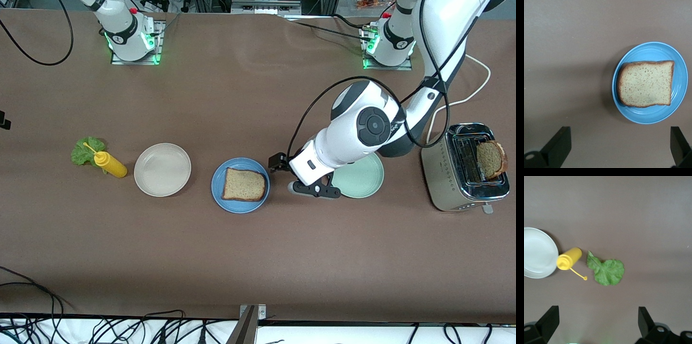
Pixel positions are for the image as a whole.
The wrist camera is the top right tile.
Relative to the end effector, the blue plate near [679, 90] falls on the right.
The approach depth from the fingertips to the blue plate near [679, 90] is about 27.5 cm.
